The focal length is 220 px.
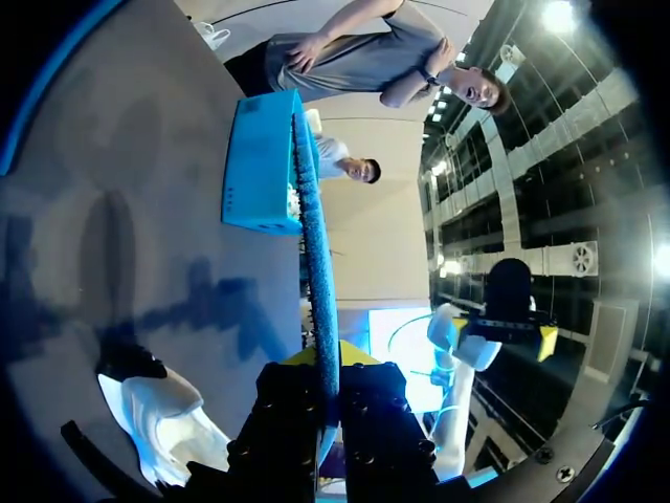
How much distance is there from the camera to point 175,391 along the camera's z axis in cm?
13.1

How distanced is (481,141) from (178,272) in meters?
5.906

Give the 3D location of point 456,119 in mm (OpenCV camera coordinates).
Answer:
(3417, -3763, 4552)

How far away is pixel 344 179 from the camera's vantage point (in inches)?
104.54

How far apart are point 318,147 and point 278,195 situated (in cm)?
130.3

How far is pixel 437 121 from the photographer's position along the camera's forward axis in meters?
4.775

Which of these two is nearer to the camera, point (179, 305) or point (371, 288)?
point (179, 305)

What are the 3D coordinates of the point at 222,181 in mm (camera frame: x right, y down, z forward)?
(-222, -149, 387)

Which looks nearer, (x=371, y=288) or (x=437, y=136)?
(x=371, y=288)

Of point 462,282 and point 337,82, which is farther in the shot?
point 462,282

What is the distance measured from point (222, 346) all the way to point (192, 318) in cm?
11.4

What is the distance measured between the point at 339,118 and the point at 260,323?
2.321m

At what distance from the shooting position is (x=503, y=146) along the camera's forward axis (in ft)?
10.496

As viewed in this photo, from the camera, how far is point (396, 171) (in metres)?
2.568

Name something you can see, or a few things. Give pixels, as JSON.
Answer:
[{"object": "insole", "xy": [314, 240]}, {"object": "shoe", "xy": [157, 408]}]

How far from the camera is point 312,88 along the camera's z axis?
0.674 meters

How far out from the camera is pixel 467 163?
458.0 cm

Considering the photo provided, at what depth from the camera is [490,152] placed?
363.4cm
